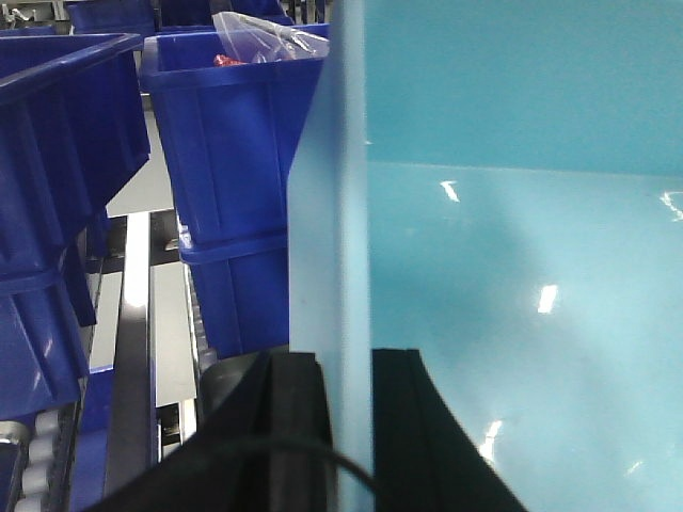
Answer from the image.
- In terms of depth, which comes first from the camera: pixel (x=258, y=250) or pixel (x=636, y=169)?
- pixel (x=636, y=169)
- Pixel (x=559, y=28) from pixel (x=134, y=408), distance?
- 52.5cm
- Which one is farther, camera-wise: pixel (x=134, y=408) or pixel (x=129, y=75)?
- pixel (x=129, y=75)
- Depth estimate for pixel (x=48, y=349), please.
- 50.2cm
- How much distance separates the camera from pixel (x=294, y=179)?
- 21.8cm
- How far from pixel (x=636, y=169) is pixel (x=294, y=179)?
- 16.2cm
